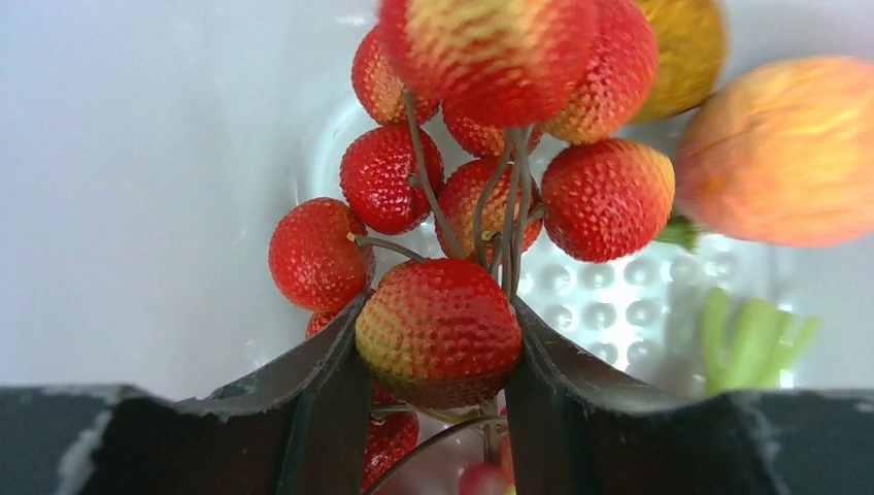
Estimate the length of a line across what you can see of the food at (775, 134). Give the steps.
Real size ≈ 5.6 cm
Edge pixels: (775, 63), (775, 242)
Apparent size = 242 − 63 = 179 px
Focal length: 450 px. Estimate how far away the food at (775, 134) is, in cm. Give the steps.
Depth = focal length × real size ÷ apparent size = 450 × 5.6 ÷ 179 = 14.1 cm
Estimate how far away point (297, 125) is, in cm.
20.6
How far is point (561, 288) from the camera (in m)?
0.203
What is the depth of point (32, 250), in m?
0.225
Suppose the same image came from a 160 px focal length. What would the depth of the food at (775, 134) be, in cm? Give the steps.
Depth = focal length × real size ÷ apparent size = 160 × 5.6 ÷ 179 = 5.0 cm
